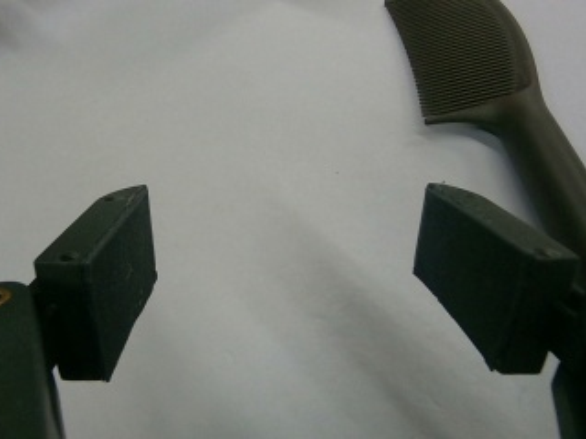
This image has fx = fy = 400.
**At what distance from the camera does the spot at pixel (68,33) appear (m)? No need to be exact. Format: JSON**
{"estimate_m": 0.28}

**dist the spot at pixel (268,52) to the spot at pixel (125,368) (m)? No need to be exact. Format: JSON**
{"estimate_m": 0.18}

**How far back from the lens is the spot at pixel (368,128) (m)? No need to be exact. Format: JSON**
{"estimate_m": 0.19}

